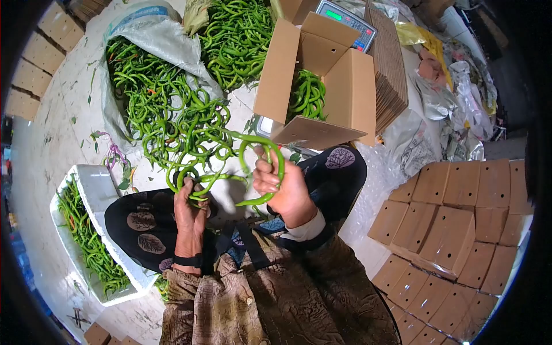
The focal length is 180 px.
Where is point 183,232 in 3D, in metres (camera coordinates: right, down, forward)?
(-0.178, 0.144, 0.317)

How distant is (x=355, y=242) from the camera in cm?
75.3

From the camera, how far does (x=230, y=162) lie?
0.721m

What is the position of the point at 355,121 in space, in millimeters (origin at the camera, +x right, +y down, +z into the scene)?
(243, -115, 449)

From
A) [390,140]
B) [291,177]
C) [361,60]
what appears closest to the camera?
[291,177]

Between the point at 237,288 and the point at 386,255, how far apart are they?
3.570ft

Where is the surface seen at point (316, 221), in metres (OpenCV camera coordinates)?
(0.083, 0.104, 0.294)

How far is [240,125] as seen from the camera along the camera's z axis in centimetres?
73.1

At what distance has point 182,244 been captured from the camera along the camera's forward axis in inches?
12.38

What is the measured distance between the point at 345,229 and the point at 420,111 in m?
1.083

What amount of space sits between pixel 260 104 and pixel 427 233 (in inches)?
32.14

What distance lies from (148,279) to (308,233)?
691 millimetres

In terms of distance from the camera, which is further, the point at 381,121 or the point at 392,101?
the point at 381,121

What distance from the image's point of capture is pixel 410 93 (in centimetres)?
93.9

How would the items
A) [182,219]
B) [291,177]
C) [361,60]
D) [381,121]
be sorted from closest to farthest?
[291,177] → [182,219] → [361,60] → [381,121]

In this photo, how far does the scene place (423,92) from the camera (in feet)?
3.095

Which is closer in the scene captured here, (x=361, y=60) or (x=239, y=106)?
(x=361, y=60)

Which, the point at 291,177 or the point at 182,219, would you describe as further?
the point at 182,219

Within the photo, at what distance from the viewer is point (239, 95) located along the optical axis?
738 millimetres

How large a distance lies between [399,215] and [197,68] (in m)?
1.112

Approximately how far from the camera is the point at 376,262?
33.28 inches

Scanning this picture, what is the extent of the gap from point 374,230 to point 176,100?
120.5 cm

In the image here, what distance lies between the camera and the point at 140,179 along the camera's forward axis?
25.38 inches
